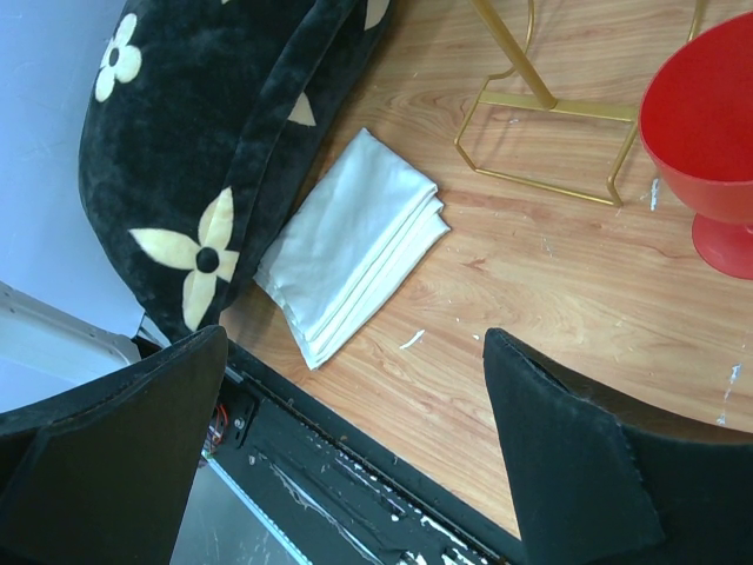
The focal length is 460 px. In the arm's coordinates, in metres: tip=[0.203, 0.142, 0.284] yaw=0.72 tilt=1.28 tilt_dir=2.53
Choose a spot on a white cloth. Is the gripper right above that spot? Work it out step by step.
White cloth: pixel (367, 224)
Where the gripper would land: (585, 393)
Gap right in the picture ~ -0.206 m
Gap up in the picture ~ 0.198 m
Picture right, in the arm's axes = (cos(yaw), sin(yaw)) = (cos(0.72), sin(0.72)) = (0.752, 0.659)
Picture up, in the arm's axes = (-sin(yaw), cos(yaw)) = (-0.659, 0.752)
Move = gap right * picture right + gap up * picture up = -0.206 * (0.752, 0.659) + 0.198 * (-0.659, 0.752) = (-0.285, 0.013) m
Target = tip + move = (0.203, 0.142) + (-0.285, 0.013) = (-0.082, 0.155) m
Distance to move = sqrt((-0.285)**2 + 0.013**2) = 0.285 m
Lined up (within 0.02 m)? 0.285 >= 0.02, so no
